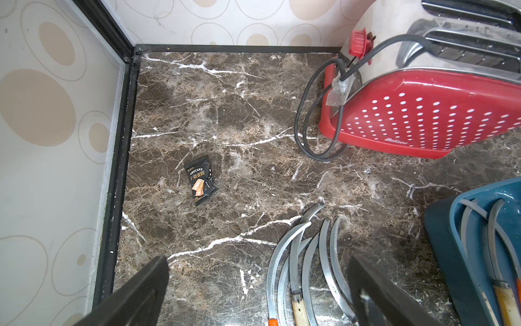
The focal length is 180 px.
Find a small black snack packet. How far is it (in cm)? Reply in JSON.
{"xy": [198, 169], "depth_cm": 35.0}
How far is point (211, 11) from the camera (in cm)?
39.5
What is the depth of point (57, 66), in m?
0.31
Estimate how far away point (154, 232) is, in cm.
34.0
